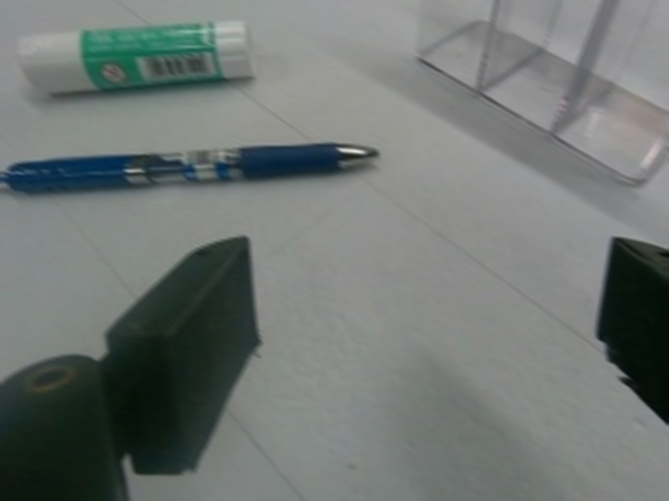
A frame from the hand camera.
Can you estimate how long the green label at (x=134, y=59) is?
Roughly 5.7 cm.
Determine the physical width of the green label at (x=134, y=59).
Just about 2.5 cm.
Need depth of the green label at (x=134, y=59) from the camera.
Depth: 21.5 cm.
